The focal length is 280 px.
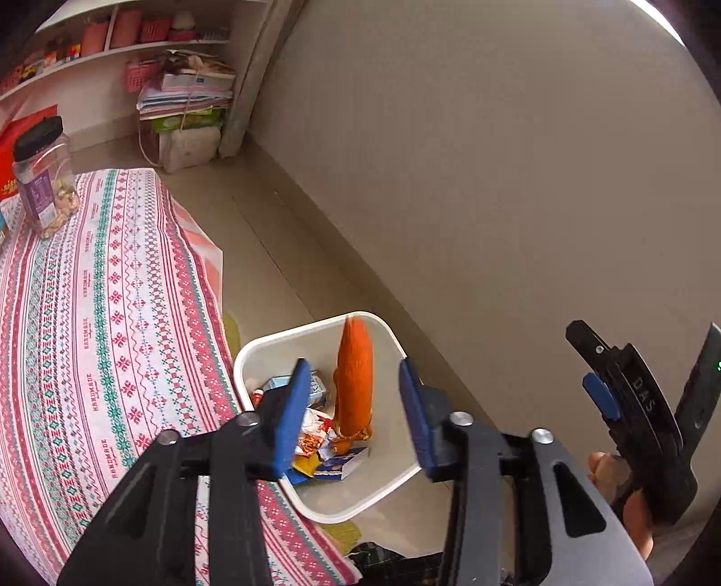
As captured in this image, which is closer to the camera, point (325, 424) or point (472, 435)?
point (472, 435)

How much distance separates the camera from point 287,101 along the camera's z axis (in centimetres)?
70.4

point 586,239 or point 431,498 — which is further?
point 431,498

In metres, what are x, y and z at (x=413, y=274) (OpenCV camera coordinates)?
(0.137, -0.055, 0.632)

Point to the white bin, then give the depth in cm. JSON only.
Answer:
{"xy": [288, 342], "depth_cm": 32.9}

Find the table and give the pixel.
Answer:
[112, 292]

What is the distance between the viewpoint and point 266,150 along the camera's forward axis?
84.9cm

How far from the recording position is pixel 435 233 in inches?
21.89

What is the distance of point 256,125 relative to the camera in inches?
33.25

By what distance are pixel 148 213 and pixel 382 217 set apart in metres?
0.497

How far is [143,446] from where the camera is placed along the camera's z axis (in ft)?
0.589

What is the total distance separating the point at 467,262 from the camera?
20.77 inches

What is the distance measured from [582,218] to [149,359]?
0.644m

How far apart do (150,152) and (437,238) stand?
0.994 metres

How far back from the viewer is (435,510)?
505 millimetres

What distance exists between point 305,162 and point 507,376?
0.787 meters

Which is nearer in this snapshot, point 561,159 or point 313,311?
point 561,159

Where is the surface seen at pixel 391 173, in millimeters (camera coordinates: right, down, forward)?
(83, -281, 578)

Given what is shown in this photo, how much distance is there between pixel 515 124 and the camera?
0.356 metres
